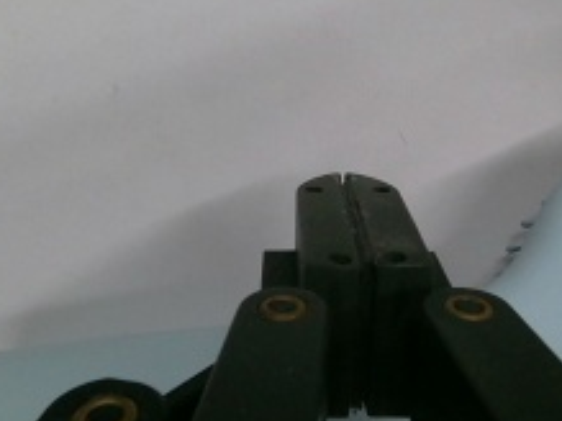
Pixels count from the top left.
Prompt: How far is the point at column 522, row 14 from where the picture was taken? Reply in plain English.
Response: It's 15.7 cm away.

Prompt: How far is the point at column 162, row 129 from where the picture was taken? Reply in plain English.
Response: It's 13.7 cm away.

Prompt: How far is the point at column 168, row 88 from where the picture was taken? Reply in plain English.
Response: It's 14.0 cm away.

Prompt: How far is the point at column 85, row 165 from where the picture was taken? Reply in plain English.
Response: It's 13.2 cm away.

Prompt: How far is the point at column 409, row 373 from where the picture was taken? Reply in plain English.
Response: It's 7.9 cm away.

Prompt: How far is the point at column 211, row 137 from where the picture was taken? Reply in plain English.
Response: It's 13.7 cm away.

